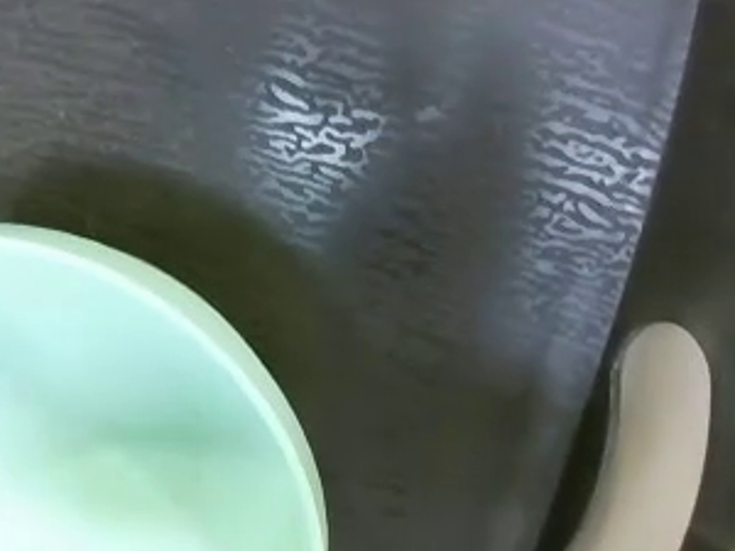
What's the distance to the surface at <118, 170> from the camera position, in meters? 0.181 m
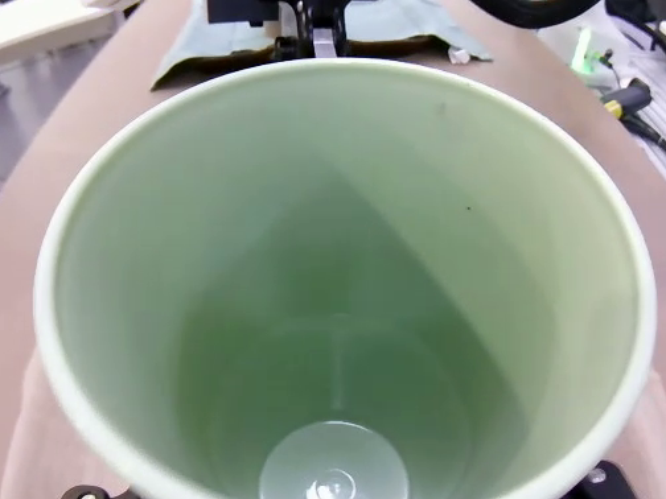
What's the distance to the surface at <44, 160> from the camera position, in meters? 0.399 m
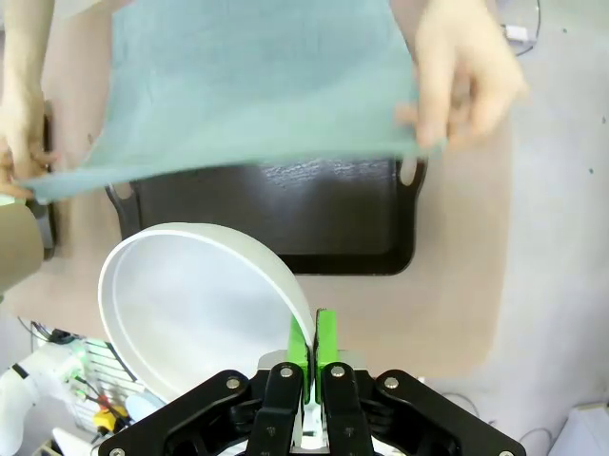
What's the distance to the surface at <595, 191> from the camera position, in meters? 1.092 m
